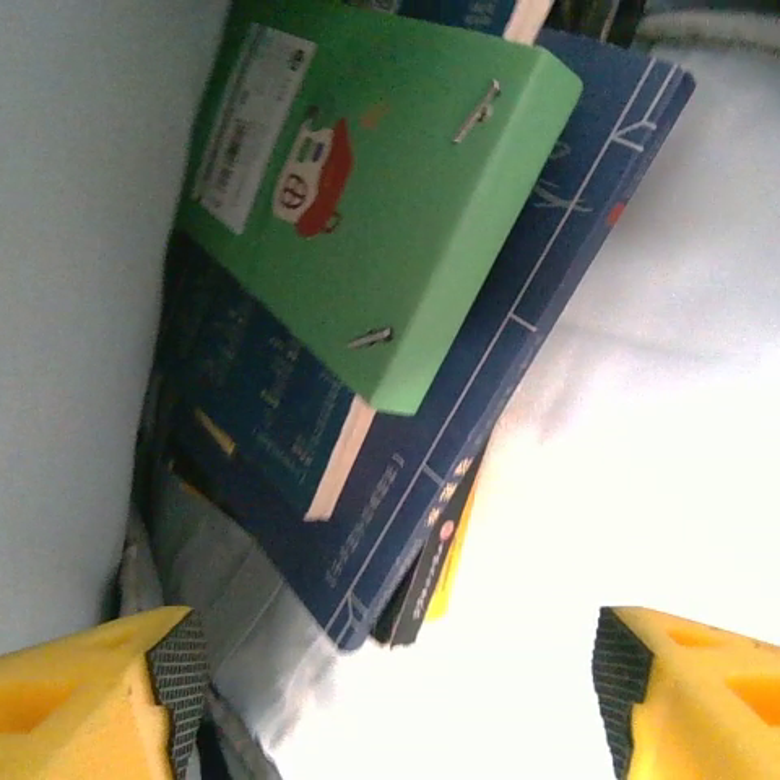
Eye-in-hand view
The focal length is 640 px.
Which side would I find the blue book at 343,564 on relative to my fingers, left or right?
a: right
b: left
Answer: b
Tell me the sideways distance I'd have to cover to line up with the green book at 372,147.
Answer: Left: 0.7 centimetres
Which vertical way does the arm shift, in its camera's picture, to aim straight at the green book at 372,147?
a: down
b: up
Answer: b
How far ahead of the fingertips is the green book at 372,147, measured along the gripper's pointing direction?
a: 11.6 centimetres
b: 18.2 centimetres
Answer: a
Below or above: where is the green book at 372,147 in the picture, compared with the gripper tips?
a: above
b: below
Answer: a
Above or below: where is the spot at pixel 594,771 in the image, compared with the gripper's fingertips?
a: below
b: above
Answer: a
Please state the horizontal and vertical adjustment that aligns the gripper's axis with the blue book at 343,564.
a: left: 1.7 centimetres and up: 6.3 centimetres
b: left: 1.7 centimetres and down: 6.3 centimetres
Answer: b
